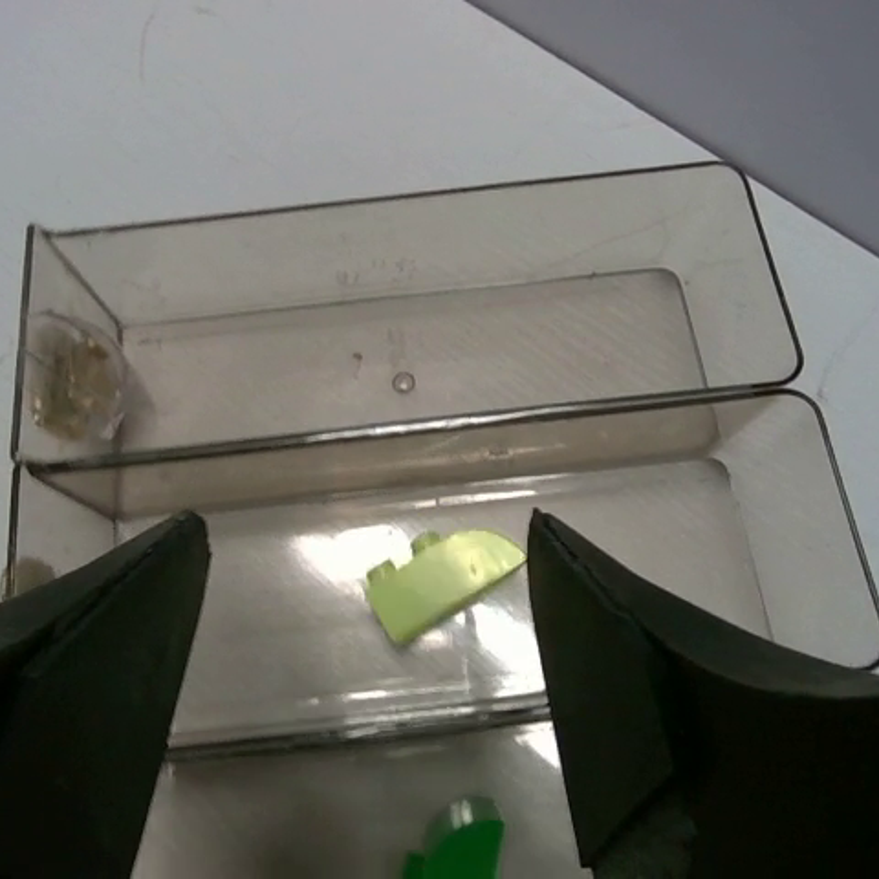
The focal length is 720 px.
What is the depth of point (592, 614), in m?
0.104
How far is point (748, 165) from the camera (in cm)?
29.3
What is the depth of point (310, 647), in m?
0.242
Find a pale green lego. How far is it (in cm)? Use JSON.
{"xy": [451, 572], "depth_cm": 21.5}
